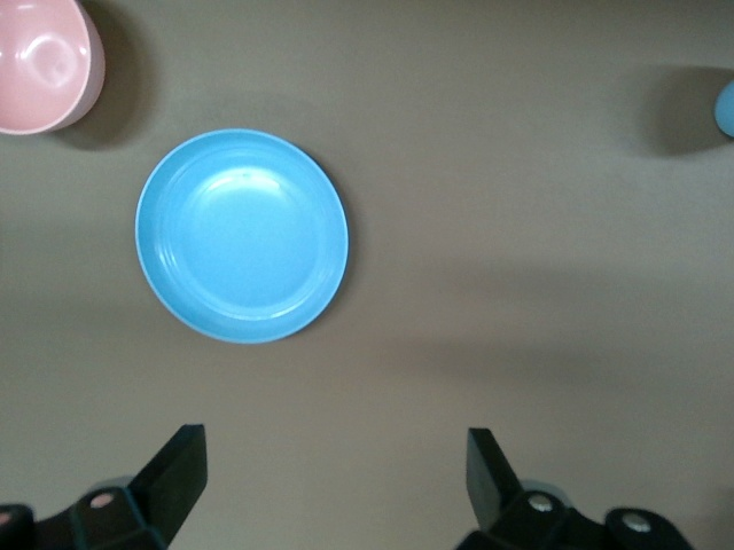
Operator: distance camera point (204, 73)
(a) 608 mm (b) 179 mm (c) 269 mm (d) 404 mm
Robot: d
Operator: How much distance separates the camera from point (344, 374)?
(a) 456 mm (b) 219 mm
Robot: a
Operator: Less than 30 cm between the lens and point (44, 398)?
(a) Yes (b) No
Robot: b
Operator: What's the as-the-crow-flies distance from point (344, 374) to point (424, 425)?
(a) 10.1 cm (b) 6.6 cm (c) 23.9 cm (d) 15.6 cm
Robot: a
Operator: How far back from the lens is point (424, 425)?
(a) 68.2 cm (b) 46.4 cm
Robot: b
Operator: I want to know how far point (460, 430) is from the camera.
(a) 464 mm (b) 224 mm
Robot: a
